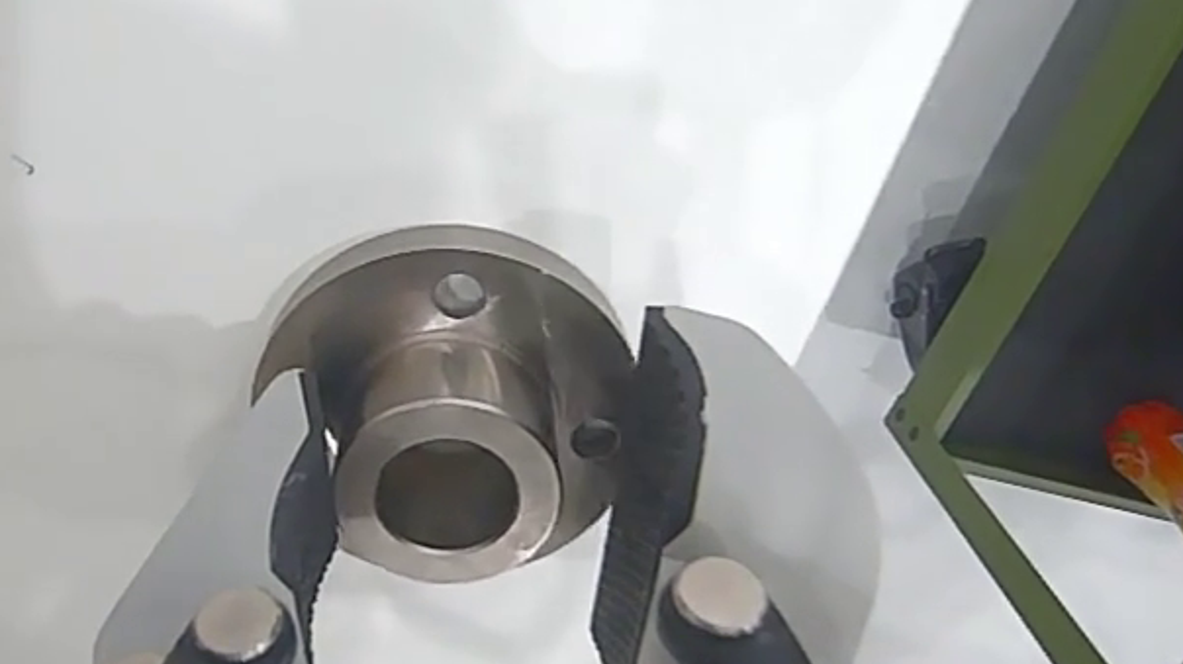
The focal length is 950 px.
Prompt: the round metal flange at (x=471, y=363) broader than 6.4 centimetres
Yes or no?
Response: no

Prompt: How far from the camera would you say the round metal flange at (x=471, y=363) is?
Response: 11.4 centimetres

